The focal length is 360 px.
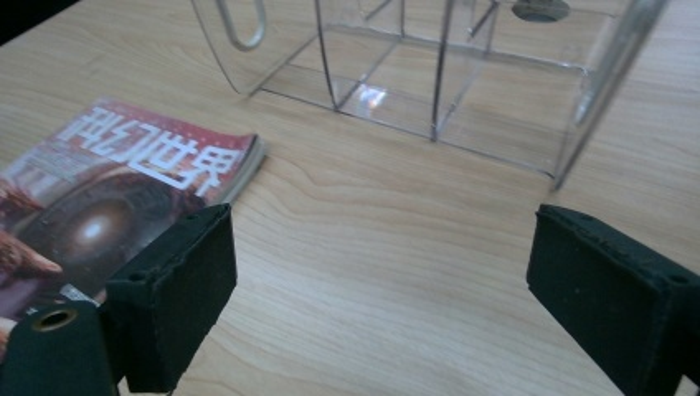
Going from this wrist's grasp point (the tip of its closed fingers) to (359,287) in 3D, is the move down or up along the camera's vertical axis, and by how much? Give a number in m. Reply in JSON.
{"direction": "down", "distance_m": 0.042}

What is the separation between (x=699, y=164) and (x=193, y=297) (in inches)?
11.08

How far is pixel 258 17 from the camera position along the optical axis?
1.242 feet

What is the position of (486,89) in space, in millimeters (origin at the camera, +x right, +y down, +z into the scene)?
(105, -83, 275)

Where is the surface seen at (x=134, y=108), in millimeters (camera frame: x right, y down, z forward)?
(-180, -75, 299)

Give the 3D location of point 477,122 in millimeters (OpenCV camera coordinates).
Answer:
(91, -53, 254)

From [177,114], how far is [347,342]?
235 millimetres

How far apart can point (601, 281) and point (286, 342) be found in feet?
0.481

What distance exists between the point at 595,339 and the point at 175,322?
0.279ft

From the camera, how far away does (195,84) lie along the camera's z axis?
32.2 centimetres

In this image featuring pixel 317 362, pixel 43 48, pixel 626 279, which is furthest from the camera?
pixel 43 48

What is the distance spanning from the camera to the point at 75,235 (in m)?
0.223

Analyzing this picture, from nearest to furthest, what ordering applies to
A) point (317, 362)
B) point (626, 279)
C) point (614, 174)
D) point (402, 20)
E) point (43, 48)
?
point (626, 279), point (317, 362), point (614, 174), point (402, 20), point (43, 48)

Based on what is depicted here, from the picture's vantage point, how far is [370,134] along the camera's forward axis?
260mm

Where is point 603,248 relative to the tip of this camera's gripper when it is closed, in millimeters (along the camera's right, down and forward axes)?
(43, 4, -40)

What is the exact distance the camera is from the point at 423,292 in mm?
187

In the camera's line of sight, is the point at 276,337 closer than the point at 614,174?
Yes

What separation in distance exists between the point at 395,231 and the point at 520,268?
69mm

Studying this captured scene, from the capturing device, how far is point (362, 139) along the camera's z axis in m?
0.257

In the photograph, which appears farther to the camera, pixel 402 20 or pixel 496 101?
pixel 402 20

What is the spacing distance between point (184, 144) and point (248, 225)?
91 mm

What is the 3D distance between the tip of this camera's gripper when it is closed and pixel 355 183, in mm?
122

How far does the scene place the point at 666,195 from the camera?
204 millimetres

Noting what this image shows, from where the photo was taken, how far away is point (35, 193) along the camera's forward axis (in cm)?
25.1

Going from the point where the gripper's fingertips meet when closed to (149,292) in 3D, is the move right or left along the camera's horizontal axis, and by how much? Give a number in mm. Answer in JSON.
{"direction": "left", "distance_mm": 42}

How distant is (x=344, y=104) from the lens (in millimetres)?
282

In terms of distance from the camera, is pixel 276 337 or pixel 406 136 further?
pixel 406 136
